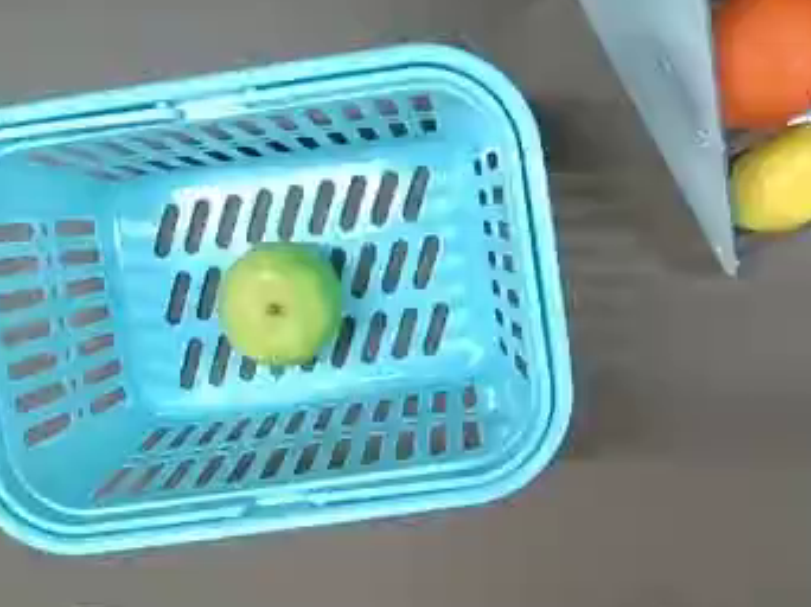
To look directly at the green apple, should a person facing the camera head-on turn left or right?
right

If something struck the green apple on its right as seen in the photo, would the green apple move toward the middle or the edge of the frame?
the edge

